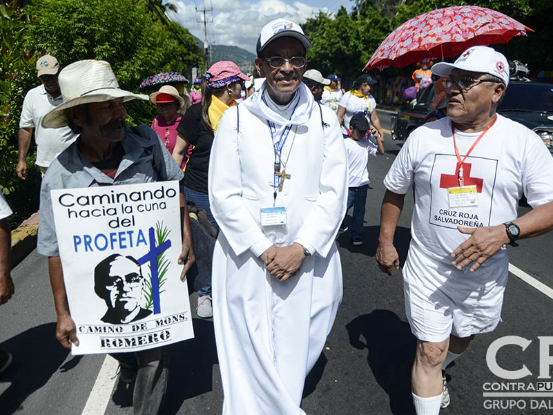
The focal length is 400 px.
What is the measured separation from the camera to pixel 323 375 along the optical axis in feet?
9.85

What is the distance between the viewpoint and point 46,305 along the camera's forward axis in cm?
399

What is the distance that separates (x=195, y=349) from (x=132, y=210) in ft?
5.25

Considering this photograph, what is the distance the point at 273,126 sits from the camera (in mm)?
2180

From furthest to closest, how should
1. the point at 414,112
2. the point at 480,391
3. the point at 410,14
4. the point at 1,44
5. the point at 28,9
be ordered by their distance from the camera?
the point at 410,14 > the point at 414,112 > the point at 28,9 > the point at 1,44 > the point at 480,391

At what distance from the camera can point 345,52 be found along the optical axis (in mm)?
38560

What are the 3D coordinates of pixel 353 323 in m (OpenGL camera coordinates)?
(0.70, -1.05, -3.66)

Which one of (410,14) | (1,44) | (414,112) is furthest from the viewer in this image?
(410,14)

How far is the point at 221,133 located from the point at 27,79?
15.7ft

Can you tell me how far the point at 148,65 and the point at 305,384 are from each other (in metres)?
7.41

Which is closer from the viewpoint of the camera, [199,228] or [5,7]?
[199,228]

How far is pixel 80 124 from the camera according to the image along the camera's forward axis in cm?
210

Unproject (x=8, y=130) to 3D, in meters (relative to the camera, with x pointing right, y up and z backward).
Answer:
(-3.32, 0.95, -4.99)

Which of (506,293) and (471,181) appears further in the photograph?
(506,293)

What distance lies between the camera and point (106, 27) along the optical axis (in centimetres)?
731

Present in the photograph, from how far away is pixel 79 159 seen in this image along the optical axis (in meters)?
2.15

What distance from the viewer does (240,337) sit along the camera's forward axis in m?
2.29

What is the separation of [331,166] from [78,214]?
1360 millimetres

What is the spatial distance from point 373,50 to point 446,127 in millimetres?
36428

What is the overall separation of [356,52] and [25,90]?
36.6 metres

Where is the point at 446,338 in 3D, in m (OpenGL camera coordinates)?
(0.97, -0.75, -2.32)

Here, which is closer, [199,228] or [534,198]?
[534,198]

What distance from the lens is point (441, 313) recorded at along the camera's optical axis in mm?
2319
